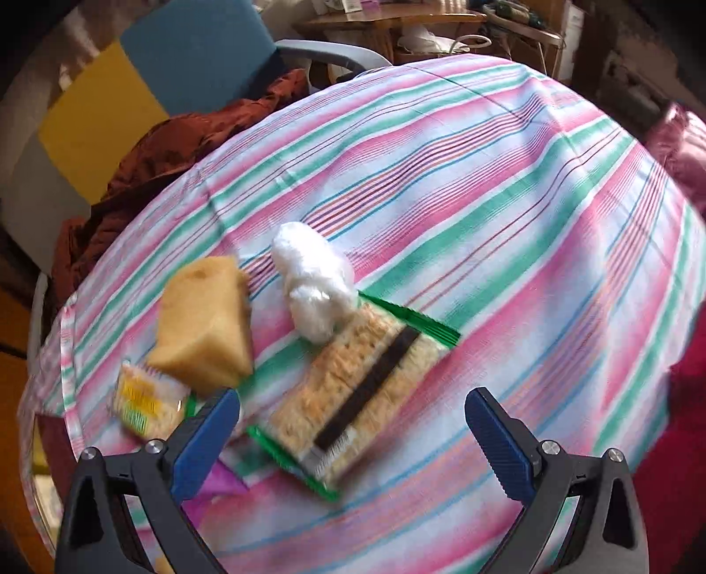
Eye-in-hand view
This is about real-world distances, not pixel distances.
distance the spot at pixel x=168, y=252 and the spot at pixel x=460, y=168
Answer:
Approx. 0.284 m
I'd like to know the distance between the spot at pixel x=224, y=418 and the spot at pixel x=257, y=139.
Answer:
Approx. 0.300 m
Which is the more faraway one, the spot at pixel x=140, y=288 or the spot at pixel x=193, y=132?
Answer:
The spot at pixel x=193, y=132
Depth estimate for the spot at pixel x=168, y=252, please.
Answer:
Approx. 0.227 m
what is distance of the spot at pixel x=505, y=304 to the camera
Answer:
Approx. 0.147 m
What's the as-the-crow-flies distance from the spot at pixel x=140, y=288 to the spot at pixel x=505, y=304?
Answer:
Approx. 0.324 m
